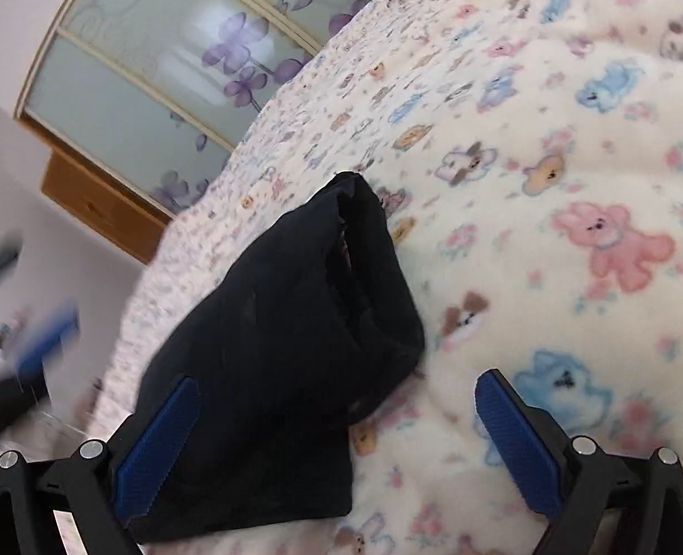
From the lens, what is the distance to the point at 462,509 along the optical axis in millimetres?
88

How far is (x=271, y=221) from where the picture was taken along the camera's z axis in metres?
0.41

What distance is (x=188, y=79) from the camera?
1767 mm

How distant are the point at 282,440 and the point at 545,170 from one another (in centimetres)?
17.4

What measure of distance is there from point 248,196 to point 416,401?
507 millimetres

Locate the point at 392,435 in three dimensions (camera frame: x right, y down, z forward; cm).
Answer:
(2.1, 6.4, 12.9)

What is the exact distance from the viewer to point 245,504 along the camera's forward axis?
0.15m

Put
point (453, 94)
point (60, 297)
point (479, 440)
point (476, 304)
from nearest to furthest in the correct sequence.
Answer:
point (479, 440) → point (476, 304) → point (453, 94) → point (60, 297)

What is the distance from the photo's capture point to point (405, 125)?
10.78 inches

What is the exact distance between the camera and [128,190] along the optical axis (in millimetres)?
2174

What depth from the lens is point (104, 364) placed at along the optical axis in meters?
2.27

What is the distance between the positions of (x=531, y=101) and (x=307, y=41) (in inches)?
80.93

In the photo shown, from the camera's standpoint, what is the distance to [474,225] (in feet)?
0.50

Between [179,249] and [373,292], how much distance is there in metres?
0.94

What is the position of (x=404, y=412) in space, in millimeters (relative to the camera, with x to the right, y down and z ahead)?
(25, 54, 130)

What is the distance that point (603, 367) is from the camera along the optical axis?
7.7 centimetres

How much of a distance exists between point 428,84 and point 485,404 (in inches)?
11.79

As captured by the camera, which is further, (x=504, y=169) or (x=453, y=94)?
(x=453, y=94)

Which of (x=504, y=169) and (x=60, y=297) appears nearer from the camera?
(x=504, y=169)

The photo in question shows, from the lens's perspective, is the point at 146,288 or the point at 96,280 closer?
the point at 146,288

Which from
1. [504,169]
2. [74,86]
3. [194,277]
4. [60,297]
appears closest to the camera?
[504,169]

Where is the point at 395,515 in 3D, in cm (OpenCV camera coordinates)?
(2.0, 8.7, 10.4)

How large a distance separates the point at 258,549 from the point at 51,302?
314.2 cm
